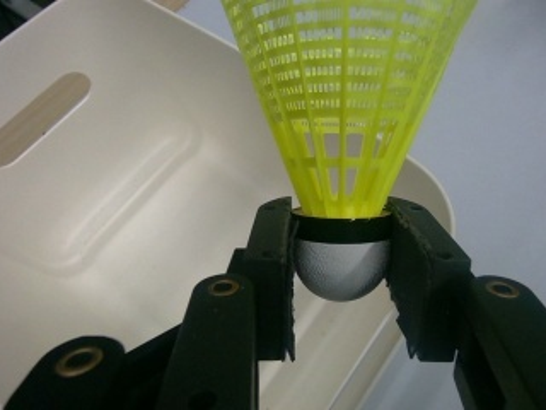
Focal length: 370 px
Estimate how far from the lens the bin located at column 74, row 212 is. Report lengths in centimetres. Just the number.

31.8

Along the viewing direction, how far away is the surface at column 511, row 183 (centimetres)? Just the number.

31.0

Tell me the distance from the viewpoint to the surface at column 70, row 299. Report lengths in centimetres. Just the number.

30.7

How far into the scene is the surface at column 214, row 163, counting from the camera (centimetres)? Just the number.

34.1

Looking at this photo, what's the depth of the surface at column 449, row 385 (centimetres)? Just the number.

26.1

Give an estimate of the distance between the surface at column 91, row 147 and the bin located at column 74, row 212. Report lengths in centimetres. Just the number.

5.8

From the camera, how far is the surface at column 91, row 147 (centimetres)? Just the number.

29.9

